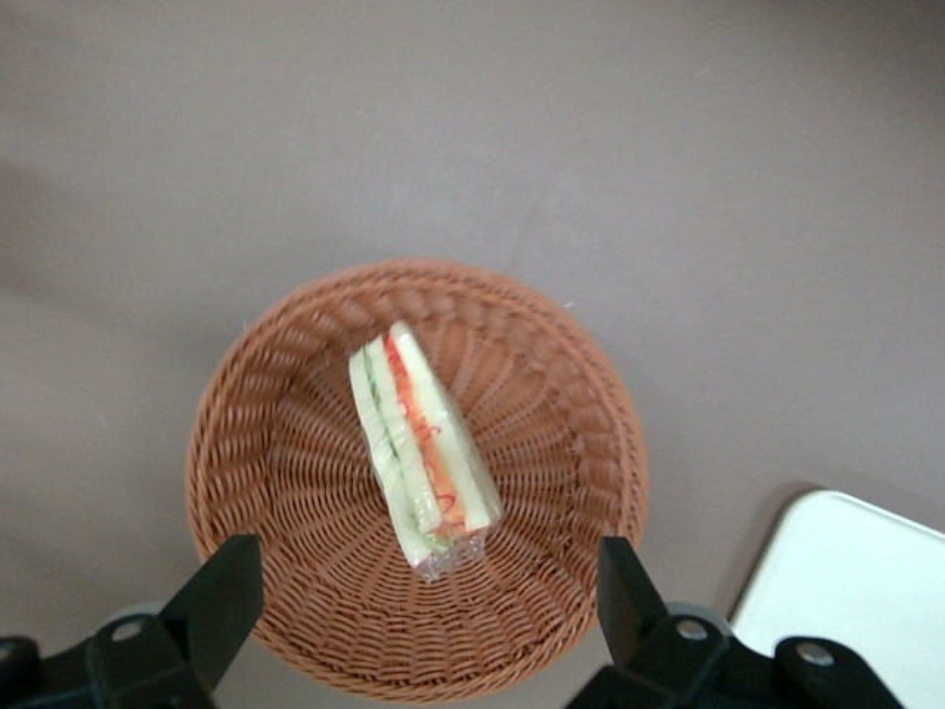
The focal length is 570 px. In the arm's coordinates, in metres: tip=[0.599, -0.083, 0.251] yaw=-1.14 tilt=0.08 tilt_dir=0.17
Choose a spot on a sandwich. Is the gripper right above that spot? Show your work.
Sandwich: at (421, 451)
Going straight down, the gripper lands at: (447, 434)
Gap right in the image ≈ -0.015 m
Gap up in the image ≈ -0.008 m
Image right, in the arm's axes = (cos(yaw), sin(yaw)) = (cos(-1.14), sin(-1.14)) = (0.418, -0.909)
Image up, in the arm's axes = (-sin(yaw), cos(yaw)) = (0.909, 0.418)
Move = gap right × image right + gap up × image up = -0.015 × (0.418, -0.909) + (-0.008) × (0.909, 0.418) = (-0.014, 0.010) m
Target = tip + move = (0.599, -0.083) + (-0.014, 0.010) = (0.585, -0.073) m
Distance to move = √((-0.014)² + 0.010²) = 0.017 m
Lined up (within 0.02 m)? 0.017 < 0.02, so yes
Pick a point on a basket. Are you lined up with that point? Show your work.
Basket: at (296, 443)
Going straight down, the gripper lands at: (447, 434)
Gap right in the image ≈ -0.107 m
Gap up in the image ≈ -0.022 m
Image right, in the arm's axes = (cos(yaw), sin(yaw)) = (cos(-1.14), sin(-1.14)) = (0.418, -0.909)
Image up, in the arm's axes = (-sin(yaw), cos(yaw)) = (0.909, 0.418)
Move = gap right × image right + gap up × image up = -0.107 × (0.418, -0.909) + (-0.022) × (0.909, 0.418) = (-0.065, 0.088) m
Target = tip + move = (0.599, -0.083) + (-0.065, 0.088) = (0.534, 0.005) m
Distance to move = √((-0.065)² + 0.088²) = 0.109 m
Lined up (within 0.02 m)? 0.109 ≥ 0.02, so no
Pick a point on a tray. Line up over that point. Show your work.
Tray: at (871, 591)
Going straight down, the gripper lands at: (447, 434)
Gap right in the image ≈ 0.318 m
Gap up in the image ≈ -0.149 m
Image right, in the arm's axes = (cos(yaw), sin(yaw)) = (cos(-1.14), sin(-1.14)) = (0.418, -0.909)
Image up, in the arm's axes = (-sin(yaw), cos(yaw)) = (0.909, 0.418)
Move = gap right × image right + gap up × image up = 0.318 × (0.418, -0.909) + (-0.149) × (0.909, 0.418) = (-0.003, -0.351) m
Target = tip + move = (0.599, -0.083) + (-0.003, -0.351) = (0.596, -0.434) m
Distance to move = √((-0.003)² + (-0.351)²) = 0.351 m
Lined up already (within 0.02 m)? 0.351 ≥ 0.02, so no
